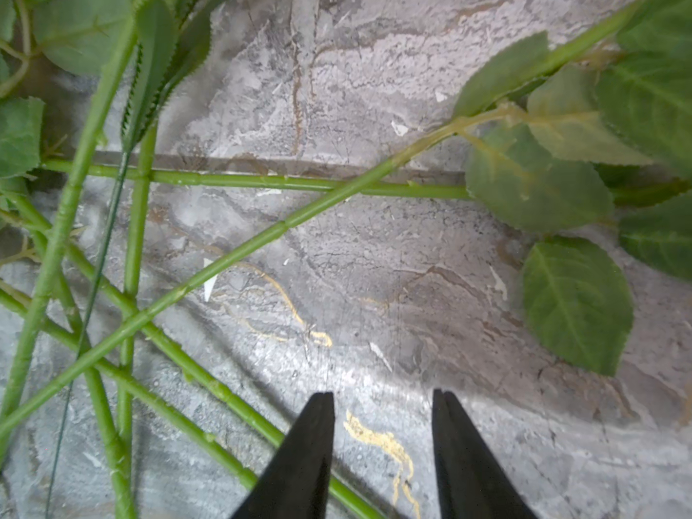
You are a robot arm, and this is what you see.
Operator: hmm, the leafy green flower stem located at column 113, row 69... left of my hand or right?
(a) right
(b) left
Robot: b
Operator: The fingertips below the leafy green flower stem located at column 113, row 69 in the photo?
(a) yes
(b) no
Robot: a
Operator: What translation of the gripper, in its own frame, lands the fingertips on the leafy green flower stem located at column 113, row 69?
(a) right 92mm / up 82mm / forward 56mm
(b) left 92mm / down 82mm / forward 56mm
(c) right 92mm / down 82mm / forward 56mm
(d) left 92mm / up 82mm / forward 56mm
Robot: d
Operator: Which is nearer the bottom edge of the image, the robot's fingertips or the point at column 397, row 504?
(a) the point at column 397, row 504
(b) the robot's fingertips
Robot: a
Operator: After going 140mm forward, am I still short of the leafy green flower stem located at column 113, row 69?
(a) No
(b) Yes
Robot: a
